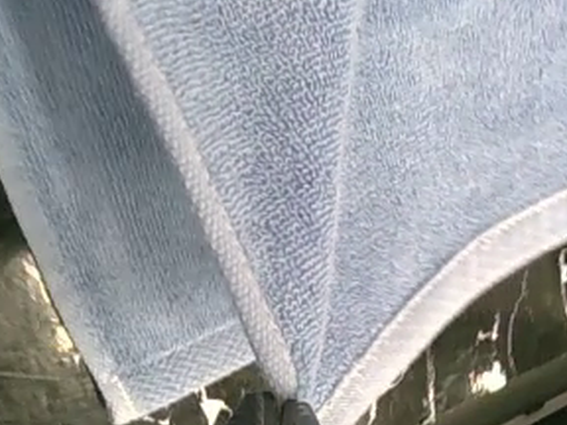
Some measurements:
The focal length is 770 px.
Estimate how far from the lens point [315, 368] is. [cm] Digits only.
15.1
Estimate how far from the lens point [426, 83] is. [cm] Digits only.
18.5
Estimate how far from the lens point [18, 412] is. [cm] Digits only.
19.4
Estimate how far from the lens point [394, 140] is. [cm] Digits only.
17.7
